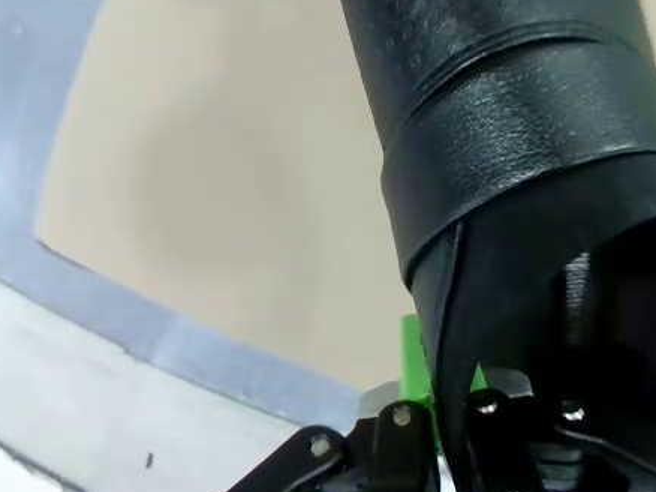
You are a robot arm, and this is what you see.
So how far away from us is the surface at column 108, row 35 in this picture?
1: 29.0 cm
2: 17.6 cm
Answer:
1
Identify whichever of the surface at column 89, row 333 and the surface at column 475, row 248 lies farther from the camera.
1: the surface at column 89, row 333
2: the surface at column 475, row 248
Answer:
1
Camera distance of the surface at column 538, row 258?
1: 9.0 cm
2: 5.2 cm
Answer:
1
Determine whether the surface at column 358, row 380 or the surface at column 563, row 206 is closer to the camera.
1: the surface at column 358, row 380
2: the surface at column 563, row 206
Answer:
2
